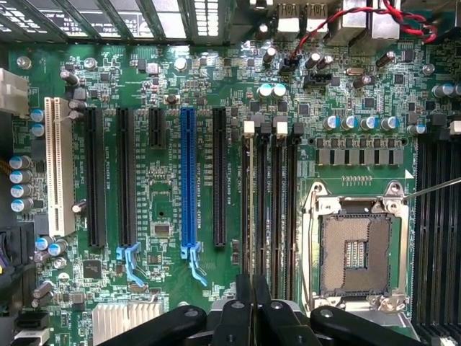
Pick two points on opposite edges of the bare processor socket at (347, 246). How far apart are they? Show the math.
Actual size ≈ 7.9 cm
Endpoints: (301, 246), (407, 246)
Apparent size = 407 - 301 = 106 px
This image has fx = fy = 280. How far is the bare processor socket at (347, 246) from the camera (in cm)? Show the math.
Depth = focal length × actual size / apparent size = 280 × 7.9 / 106 = 20.9 cm
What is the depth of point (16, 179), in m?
0.18
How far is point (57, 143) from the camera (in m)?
0.17
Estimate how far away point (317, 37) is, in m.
0.19
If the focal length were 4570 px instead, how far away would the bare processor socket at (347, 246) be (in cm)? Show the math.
Depth = focal length × actual size / apparent size = 4570 × 7.9 / 106 = 340.6 cm
